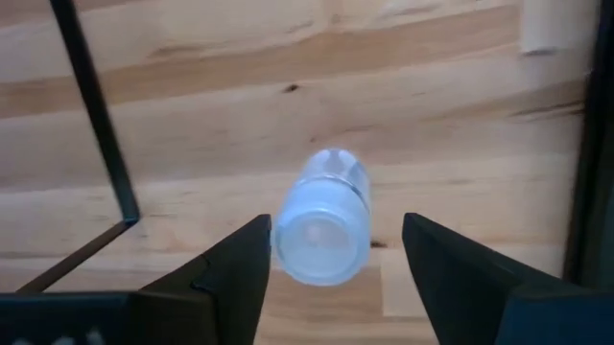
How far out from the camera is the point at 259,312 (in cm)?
9.0

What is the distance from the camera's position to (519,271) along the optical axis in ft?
0.214

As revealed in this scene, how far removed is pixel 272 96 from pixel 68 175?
0.437ft

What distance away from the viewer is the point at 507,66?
0.428 feet

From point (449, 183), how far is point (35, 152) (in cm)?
22.9

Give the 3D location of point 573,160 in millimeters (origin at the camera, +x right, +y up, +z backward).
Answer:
(117, 5, -138)

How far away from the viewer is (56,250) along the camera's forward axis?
199 mm

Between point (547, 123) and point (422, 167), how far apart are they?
0.056 meters

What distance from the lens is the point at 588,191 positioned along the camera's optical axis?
0.137 m

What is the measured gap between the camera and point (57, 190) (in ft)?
0.604

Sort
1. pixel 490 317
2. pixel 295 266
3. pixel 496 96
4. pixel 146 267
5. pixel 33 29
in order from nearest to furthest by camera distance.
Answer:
1. pixel 490 317
2. pixel 295 266
3. pixel 496 96
4. pixel 33 29
5. pixel 146 267

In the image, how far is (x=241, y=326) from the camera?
0.239ft

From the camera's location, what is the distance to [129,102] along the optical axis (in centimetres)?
16.0

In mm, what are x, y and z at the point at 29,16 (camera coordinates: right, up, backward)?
(-141, 78, -153)

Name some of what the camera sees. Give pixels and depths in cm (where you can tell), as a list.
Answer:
- small clear bottle (321, 230)
- shelf leg (97, 116): 16.5 cm

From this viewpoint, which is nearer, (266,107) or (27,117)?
(266,107)

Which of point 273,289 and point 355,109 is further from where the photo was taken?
point 273,289
